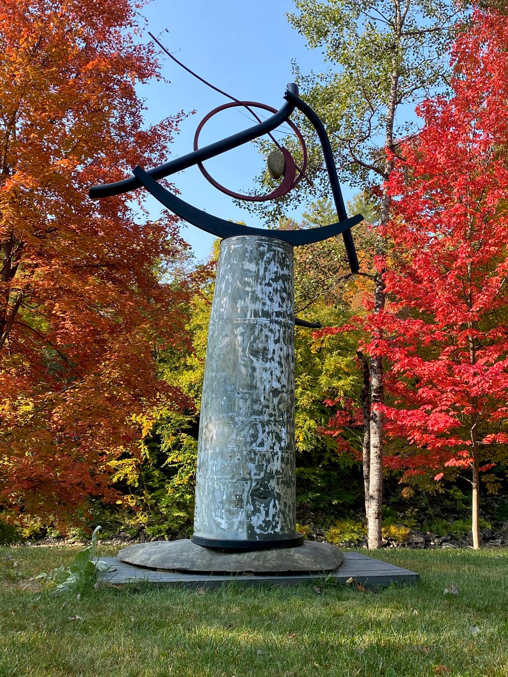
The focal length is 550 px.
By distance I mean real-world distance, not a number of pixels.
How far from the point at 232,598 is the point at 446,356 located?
7.40m

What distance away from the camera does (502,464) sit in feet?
44.0

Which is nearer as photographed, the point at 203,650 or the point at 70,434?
the point at 203,650

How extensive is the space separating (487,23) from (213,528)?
11.1m

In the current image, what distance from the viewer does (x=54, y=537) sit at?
17656 mm

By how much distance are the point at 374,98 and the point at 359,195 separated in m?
24.0

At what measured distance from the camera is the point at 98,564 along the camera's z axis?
4.37 meters

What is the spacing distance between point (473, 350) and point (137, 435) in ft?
21.5

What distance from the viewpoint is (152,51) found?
10727mm

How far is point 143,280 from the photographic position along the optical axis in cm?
956

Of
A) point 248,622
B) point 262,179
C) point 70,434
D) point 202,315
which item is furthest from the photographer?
point 202,315

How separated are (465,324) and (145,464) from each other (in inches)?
453

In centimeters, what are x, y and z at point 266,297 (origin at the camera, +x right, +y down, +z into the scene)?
(12, -41, 548)

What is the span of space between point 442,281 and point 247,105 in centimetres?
515

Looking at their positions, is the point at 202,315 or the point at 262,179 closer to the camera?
the point at 262,179

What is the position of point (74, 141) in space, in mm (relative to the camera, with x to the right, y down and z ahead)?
(-2662, -2917, 8141)

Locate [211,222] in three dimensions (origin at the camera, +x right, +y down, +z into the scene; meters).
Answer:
(-0.46, -1.23, 5.83)

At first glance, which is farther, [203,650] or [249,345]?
[249,345]

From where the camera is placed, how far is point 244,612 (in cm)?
351

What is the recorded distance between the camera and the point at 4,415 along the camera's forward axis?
855cm

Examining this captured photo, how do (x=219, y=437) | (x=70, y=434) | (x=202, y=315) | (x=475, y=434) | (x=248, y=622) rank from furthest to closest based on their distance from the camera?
(x=202, y=315) → (x=475, y=434) → (x=70, y=434) → (x=219, y=437) → (x=248, y=622)

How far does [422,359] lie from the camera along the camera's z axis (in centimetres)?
1082

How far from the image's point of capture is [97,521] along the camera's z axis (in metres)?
17.3
